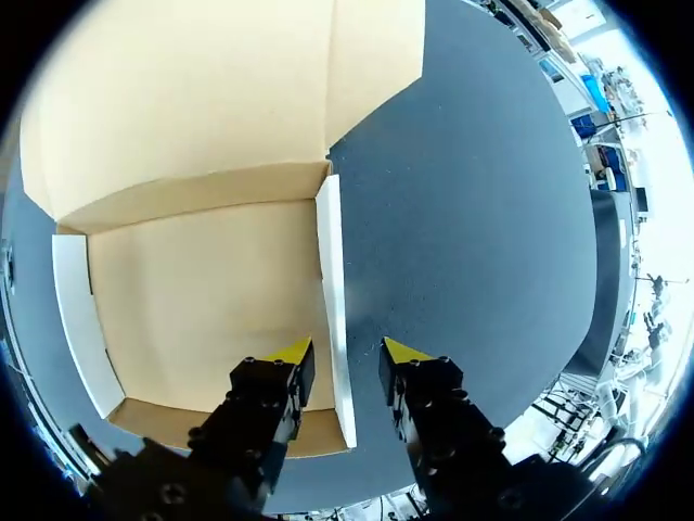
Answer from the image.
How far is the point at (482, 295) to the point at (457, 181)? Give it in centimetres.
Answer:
9.0 cm
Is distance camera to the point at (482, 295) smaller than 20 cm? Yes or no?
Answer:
yes
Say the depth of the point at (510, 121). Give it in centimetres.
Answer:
16.6 cm
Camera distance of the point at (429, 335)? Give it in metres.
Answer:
0.149 m
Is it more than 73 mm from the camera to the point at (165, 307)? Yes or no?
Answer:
yes
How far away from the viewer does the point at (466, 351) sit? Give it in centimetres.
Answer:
15.8 cm
